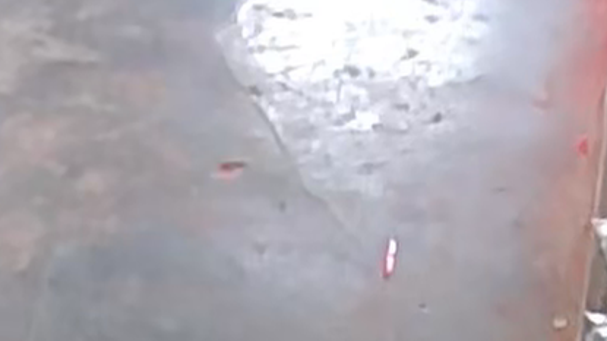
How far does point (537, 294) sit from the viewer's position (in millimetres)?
1188

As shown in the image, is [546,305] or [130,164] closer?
[546,305]

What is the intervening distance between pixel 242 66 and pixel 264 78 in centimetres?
3.5

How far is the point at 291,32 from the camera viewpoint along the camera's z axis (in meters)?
1.61

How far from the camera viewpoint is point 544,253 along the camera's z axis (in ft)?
4.07

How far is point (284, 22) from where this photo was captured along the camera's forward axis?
163.7cm

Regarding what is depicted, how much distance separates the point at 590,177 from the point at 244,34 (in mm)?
566

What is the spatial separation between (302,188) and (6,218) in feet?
1.10

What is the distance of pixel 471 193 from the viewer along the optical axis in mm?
1327

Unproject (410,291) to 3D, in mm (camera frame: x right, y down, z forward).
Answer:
(110, 125, 1193)

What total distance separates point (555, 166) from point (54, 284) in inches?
22.82

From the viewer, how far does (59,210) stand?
1.31m

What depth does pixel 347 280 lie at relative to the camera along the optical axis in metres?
1.22

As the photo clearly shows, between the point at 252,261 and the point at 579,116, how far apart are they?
44.2 cm

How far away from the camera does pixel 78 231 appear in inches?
49.50

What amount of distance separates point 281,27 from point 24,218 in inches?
19.46

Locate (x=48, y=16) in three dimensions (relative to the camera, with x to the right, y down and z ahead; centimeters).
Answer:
(-39.5, -23.7, 182.6)

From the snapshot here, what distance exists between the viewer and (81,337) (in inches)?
44.61

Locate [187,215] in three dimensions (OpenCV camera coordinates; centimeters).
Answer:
(-13.1, 5.2, 131.6)

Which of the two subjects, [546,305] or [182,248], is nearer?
[546,305]
